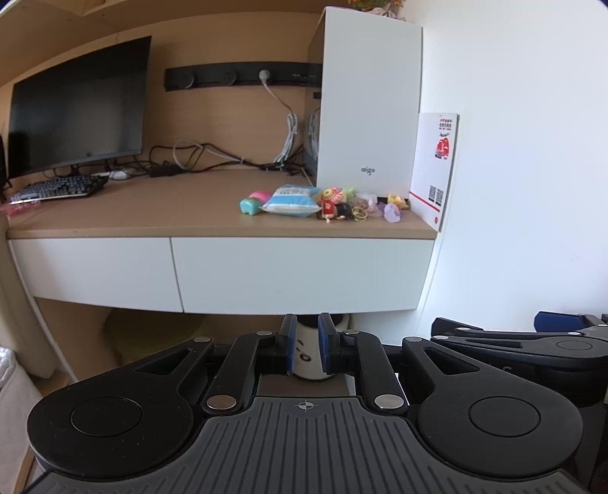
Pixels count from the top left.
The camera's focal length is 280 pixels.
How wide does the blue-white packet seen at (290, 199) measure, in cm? 7.9 cm.
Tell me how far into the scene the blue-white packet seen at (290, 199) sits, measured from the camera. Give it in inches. 18.4 in.
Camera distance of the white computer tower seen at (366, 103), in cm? 49.6 cm.
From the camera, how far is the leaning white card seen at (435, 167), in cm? 46.8 cm.
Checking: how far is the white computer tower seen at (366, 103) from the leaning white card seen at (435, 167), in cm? 18.5 cm.
